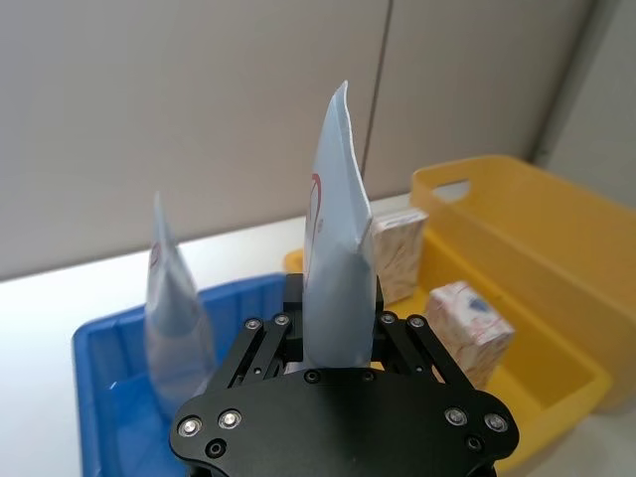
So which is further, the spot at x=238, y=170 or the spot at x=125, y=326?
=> the spot at x=238, y=170
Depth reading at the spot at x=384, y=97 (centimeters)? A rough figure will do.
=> 56 cm
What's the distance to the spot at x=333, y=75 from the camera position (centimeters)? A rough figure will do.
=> 50 cm
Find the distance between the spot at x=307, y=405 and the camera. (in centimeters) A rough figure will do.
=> 11 cm
